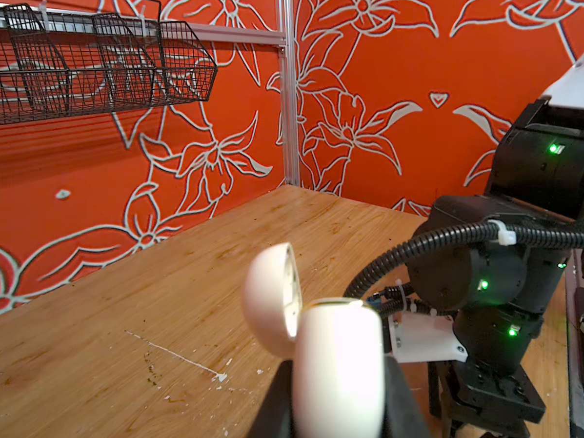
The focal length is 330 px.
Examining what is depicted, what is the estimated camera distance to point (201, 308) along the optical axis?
533 millimetres

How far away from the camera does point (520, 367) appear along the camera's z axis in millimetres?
264

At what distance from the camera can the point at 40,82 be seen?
533 millimetres

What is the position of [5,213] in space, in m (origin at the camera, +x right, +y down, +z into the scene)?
(-0.432, -0.012, 0.567)

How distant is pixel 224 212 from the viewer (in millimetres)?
895

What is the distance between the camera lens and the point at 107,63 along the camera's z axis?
0.597 metres

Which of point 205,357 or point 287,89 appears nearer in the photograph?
point 205,357

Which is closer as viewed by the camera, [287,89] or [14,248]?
[14,248]

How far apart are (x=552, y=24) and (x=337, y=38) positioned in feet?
1.569

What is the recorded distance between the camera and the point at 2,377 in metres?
0.457

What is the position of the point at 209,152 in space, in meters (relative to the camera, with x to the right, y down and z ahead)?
(-0.194, -0.155, 0.819)

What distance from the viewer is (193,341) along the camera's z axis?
1.559 feet

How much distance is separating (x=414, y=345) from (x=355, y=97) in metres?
0.703

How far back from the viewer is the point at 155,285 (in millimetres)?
599

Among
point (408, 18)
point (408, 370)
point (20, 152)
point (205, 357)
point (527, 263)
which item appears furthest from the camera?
point (408, 18)

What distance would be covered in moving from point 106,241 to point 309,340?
706 millimetres

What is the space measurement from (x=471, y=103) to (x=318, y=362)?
2.506 ft
